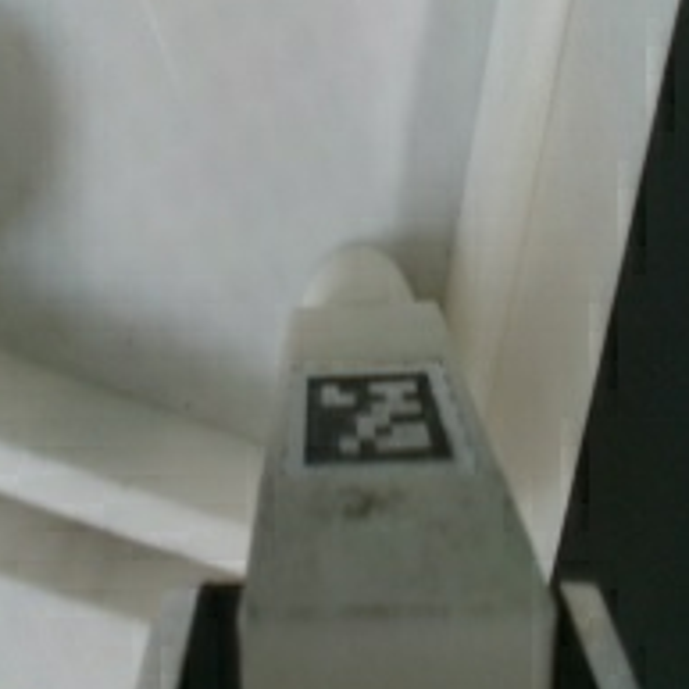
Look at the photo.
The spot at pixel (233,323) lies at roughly 13.6 centimetres from the camera.
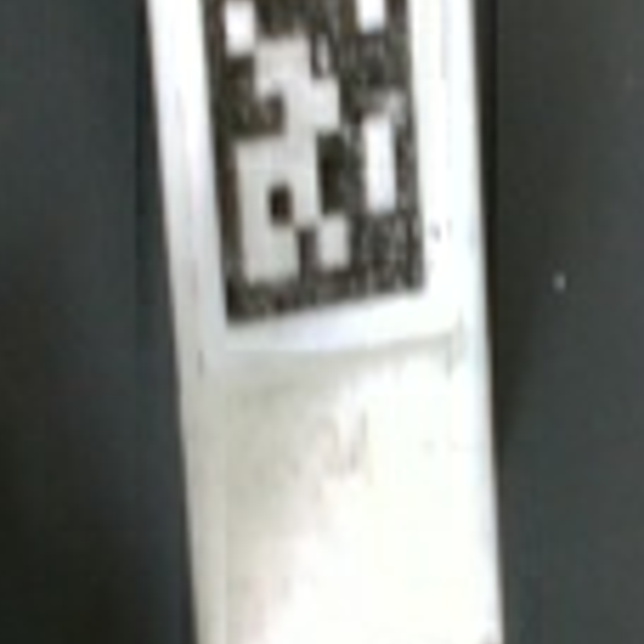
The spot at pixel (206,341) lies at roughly 8.6 centimetres from the camera.
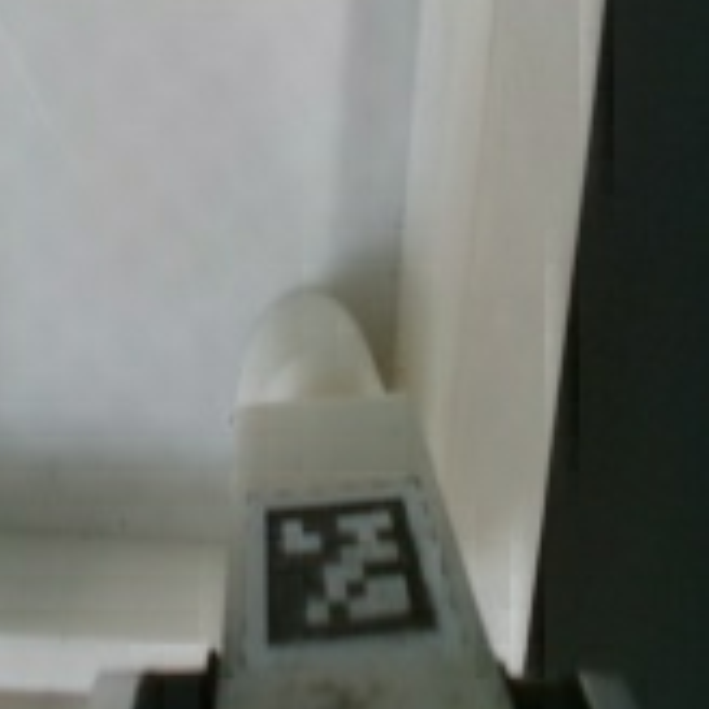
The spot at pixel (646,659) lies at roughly 18.6 centimetres from the camera.
